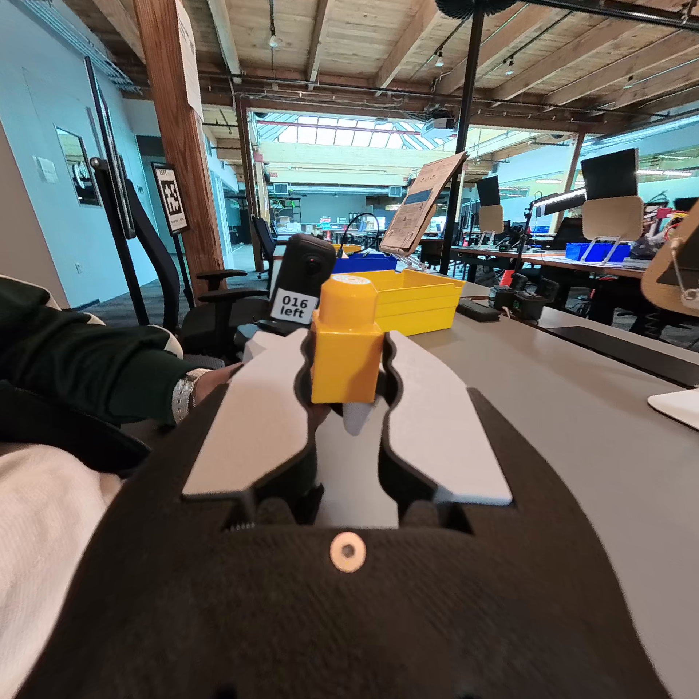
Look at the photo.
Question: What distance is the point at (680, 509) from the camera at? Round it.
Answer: 9in.

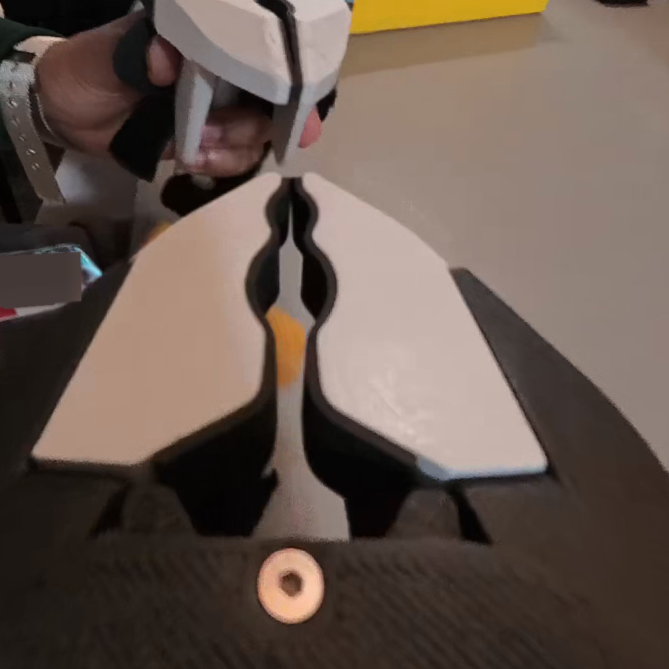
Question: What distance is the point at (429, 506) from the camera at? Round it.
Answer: 3in.

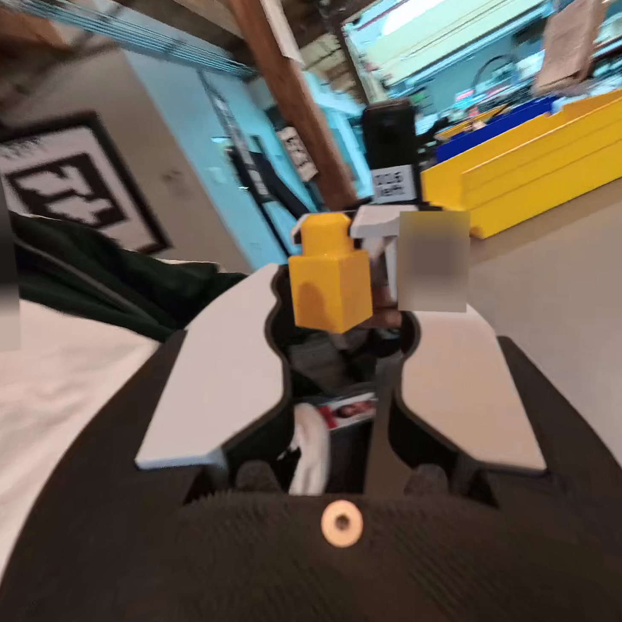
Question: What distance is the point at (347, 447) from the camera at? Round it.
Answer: 12in.

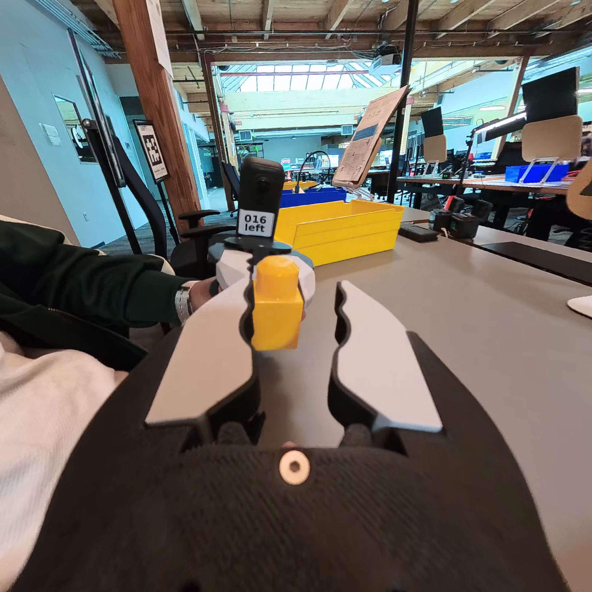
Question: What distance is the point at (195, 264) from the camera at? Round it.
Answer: 45in.

